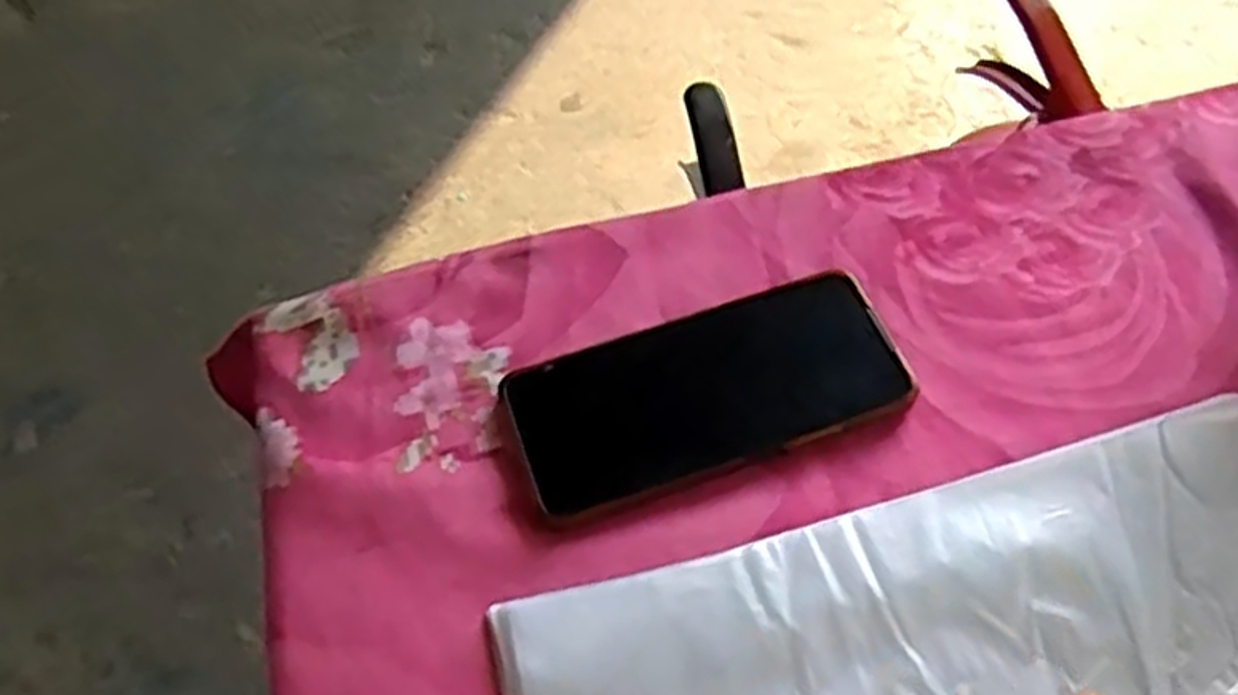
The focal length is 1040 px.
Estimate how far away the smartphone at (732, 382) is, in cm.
43.6
